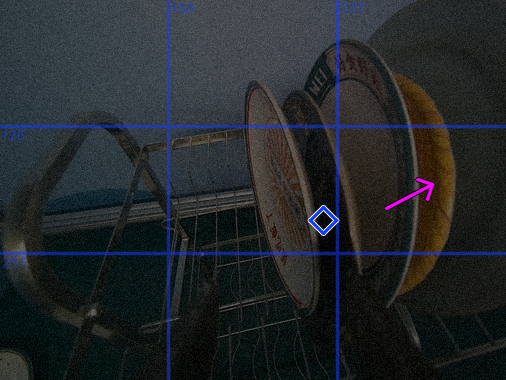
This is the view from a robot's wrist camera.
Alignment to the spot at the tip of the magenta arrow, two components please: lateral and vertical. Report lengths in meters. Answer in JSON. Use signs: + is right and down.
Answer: {"right_m": 0.092, "down_m": -0.016}
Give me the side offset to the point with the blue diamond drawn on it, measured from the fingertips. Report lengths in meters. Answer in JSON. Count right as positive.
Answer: {"right_m": 0.026}
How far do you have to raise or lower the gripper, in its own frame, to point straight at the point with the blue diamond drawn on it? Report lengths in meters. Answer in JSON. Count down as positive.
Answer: {"down_m": -0.006}
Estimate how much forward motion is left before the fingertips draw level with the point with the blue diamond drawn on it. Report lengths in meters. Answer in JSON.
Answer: {"value_m": 0.033}
